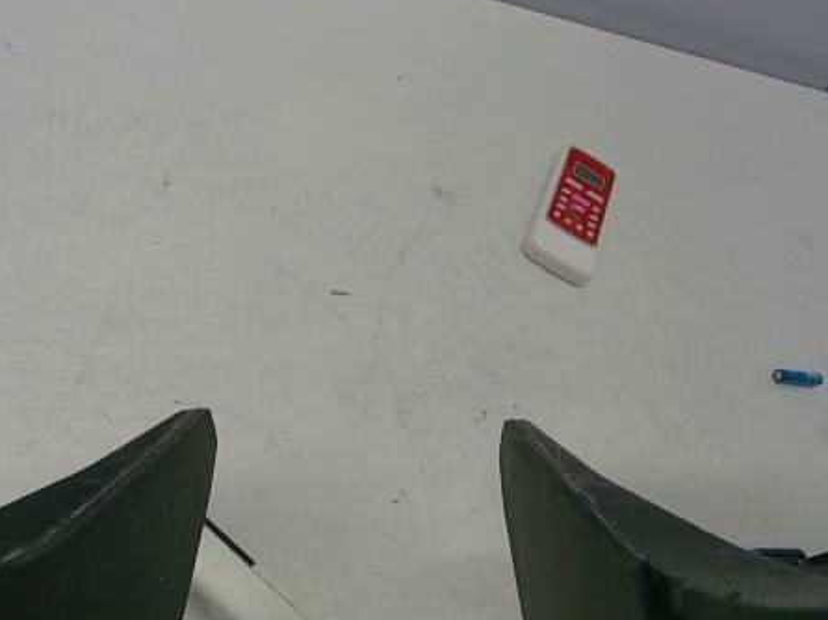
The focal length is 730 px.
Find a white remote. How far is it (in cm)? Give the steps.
Pixel: (561, 238)
Endpoints: (538, 200), (602, 226)
Span in pixels = sqrt((602 - 538)^2 + (226 - 200)^2) = 69 px
Physical span ≈ 5.2 cm
Distance = focal length * physical span / span in pixels = 730 * 5.2 / 69 = 55.0 cm
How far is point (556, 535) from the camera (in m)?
0.101
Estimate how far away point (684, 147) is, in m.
0.668
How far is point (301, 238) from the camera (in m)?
0.451
